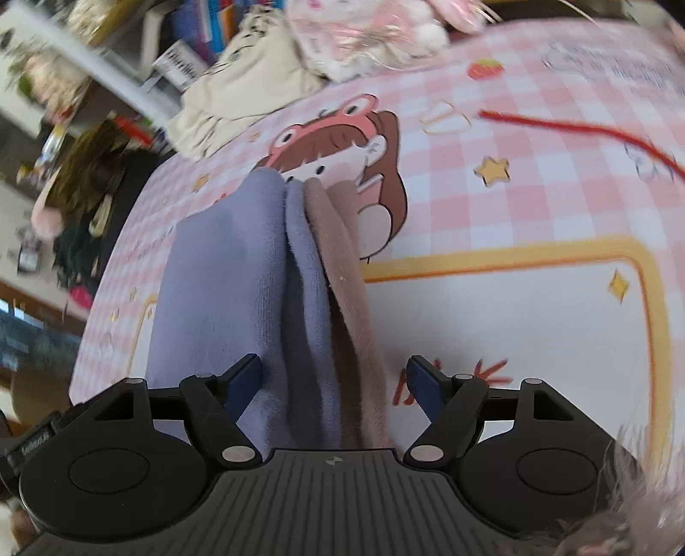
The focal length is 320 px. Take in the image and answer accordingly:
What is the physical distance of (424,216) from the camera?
7.93 inches

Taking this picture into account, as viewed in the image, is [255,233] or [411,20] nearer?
[255,233]

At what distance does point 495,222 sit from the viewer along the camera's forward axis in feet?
0.563

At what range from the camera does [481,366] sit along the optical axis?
146 millimetres

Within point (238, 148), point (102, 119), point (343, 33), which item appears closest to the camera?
point (343, 33)

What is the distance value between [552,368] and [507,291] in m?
0.049

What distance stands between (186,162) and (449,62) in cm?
48.9

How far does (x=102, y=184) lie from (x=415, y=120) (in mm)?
741

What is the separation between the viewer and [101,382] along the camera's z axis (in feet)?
1.281

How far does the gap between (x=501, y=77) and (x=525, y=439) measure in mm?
292

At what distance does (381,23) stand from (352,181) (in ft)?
0.619

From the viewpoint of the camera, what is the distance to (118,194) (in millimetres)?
630

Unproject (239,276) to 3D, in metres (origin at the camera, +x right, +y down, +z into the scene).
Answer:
(-0.050, -0.004, 0.170)

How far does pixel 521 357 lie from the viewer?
13.6 cm

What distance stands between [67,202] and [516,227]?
2.934ft

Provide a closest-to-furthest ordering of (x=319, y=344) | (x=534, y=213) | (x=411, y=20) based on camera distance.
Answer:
(x=319, y=344)
(x=534, y=213)
(x=411, y=20)

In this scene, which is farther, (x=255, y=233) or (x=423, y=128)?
(x=423, y=128)

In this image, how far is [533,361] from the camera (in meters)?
0.131

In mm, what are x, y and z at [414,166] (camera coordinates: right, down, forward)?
(63, -89, 224)

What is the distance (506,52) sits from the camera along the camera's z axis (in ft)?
0.723

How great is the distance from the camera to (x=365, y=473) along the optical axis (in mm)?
51

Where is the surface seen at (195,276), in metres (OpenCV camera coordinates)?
(-0.085, -0.005, 0.188)

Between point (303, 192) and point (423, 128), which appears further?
point (423, 128)
